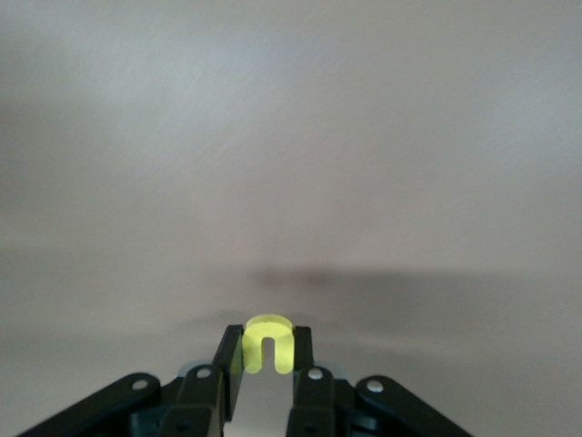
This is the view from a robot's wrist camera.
- Give me the depth of the spot at pixel (71, 71). Roughly is fine. Reply in plain English.
- Roughly 18 centimetres from the viewpoint.
- What is the Euclidean distance between the spot at pixel (71, 71) and the spot at pixel (213, 25)? Roughly is fine. Reply in plain English.
- About 8 centimetres apart.
- How far is the spot at pixel (231, 295) located from the spot at pixel (333, 124)? Roughly is fine. Reply in plain English.
- 10 centimetres or so.
- Tell me the depth offset from the spot at pixel (274, 322) to the spot at pixel (213, 25). Roughly is fine. Reply in plain English.
- The spot at pixel (213, 25) is 3 centimetres farther back.
- what's the real distance the spot at pixel (104, 358) to the spot at pixel (274, 322)
Roughly is fine. Reply in plain English.
- I get 11 centimetres.
- So how far away from us is the spot at pixel (333, 124) in this picture? Roughly is fine. Reply in plain English.
- About 18 centimetres from the camera.
